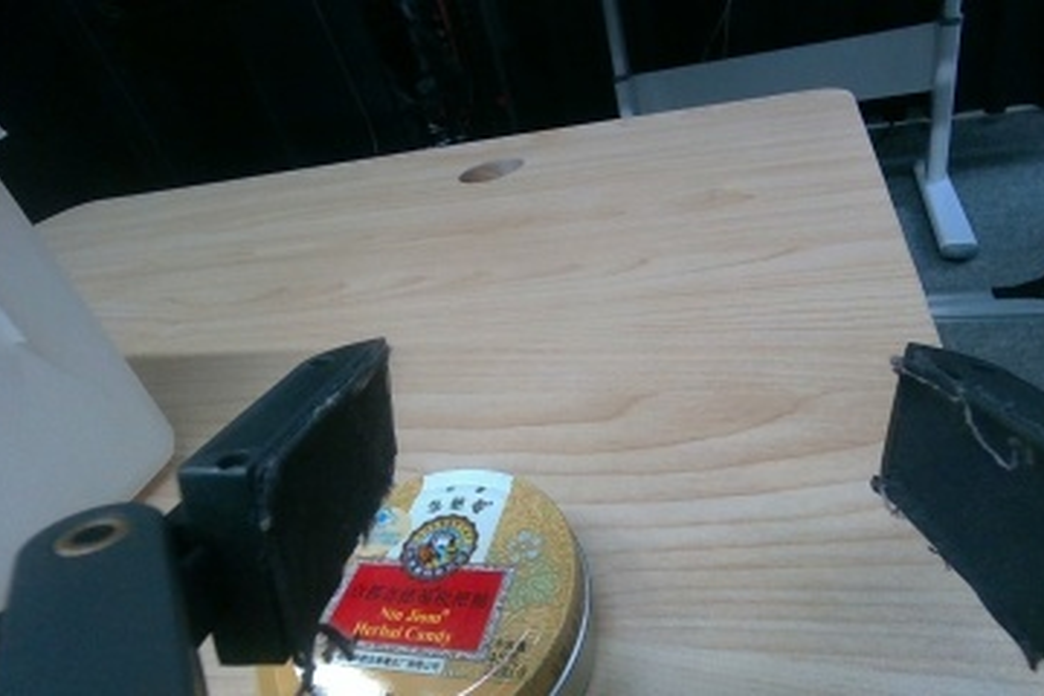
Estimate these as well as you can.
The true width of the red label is 0.6 in.
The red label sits 5.2 in from the camera.
